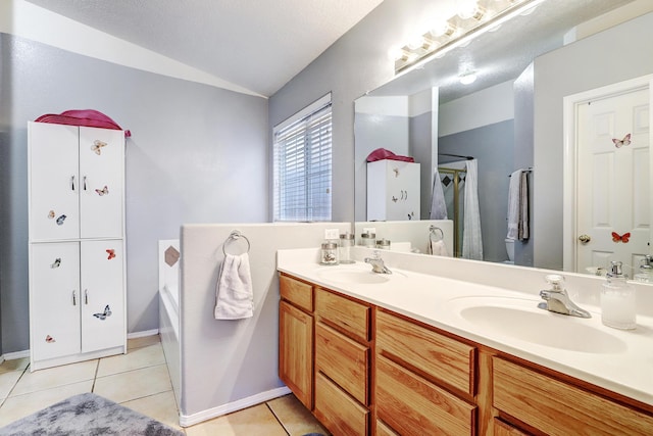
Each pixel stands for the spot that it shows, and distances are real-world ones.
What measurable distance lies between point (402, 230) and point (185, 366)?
1.45m

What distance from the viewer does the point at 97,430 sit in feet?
5.33

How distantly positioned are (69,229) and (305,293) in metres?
2.00

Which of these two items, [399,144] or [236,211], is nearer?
[399,144]

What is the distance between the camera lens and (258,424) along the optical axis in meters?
1.72

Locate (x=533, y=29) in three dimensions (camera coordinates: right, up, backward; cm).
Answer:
(84, 77, -127)

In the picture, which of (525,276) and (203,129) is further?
(203,129)

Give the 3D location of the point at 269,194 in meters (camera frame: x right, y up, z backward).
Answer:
(-0.65, 0.27, -3.57)

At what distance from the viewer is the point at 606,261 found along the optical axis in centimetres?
106

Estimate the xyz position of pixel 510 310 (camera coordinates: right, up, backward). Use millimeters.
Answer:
(627, -316, -1063)

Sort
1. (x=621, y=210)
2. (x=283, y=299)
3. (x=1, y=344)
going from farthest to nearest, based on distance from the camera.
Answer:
(x=1, y=344) > (x=283, y=299) > (x=621, y=210)

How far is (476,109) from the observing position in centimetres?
150

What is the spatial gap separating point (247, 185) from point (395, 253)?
83.4 inches

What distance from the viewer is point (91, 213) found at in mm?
2443

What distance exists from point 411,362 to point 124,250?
2488 mm

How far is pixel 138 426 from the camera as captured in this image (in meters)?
1.67

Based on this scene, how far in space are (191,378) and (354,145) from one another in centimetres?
178

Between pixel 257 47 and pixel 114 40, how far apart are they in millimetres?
1330

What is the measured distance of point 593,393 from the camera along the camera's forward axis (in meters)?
0.61

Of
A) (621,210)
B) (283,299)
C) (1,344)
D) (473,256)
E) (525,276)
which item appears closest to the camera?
(621,210)

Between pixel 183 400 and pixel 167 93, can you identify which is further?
pixel 167 93

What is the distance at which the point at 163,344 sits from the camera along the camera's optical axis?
2643 mm

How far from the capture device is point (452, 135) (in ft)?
5.26
